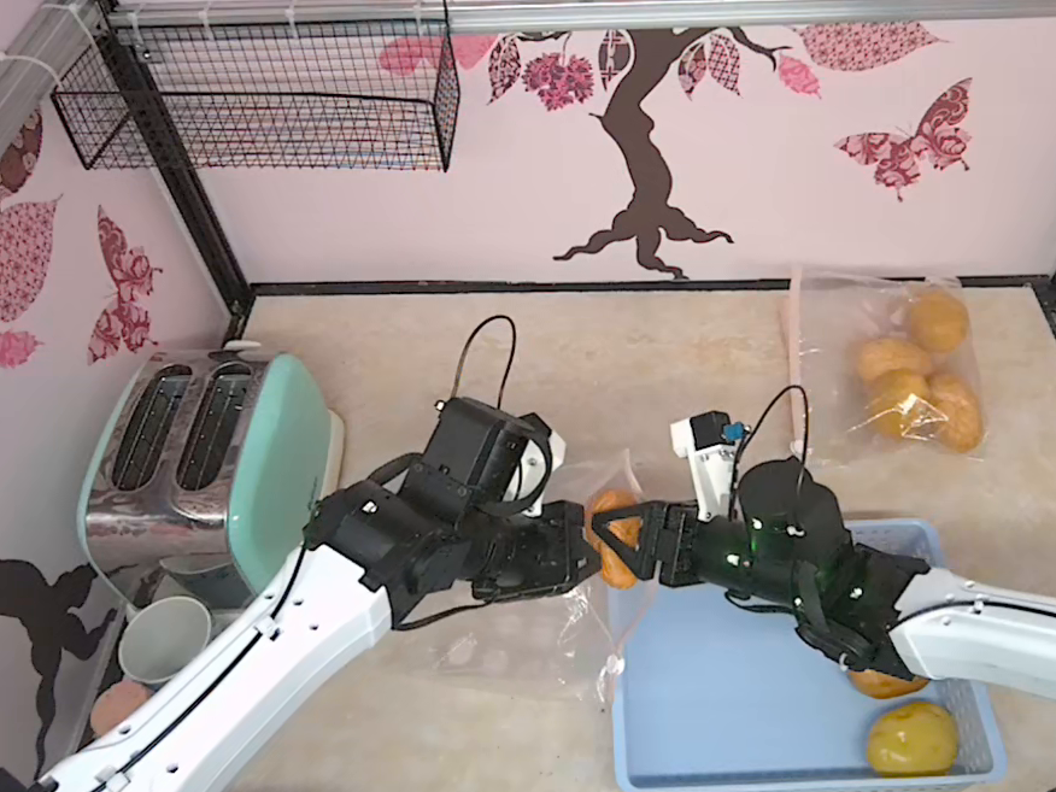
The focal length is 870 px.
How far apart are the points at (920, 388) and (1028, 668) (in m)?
0.494
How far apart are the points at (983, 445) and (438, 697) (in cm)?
64.8
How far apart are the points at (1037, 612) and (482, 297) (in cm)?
85.7
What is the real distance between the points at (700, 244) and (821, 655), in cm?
70.9
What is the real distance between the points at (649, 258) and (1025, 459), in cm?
55.7
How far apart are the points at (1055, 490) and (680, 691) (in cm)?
51.2
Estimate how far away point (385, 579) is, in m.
0.509
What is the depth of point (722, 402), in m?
1.111
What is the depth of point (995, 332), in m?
1.183
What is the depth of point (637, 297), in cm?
122.9
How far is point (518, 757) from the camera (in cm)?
84.2
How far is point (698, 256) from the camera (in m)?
1.243
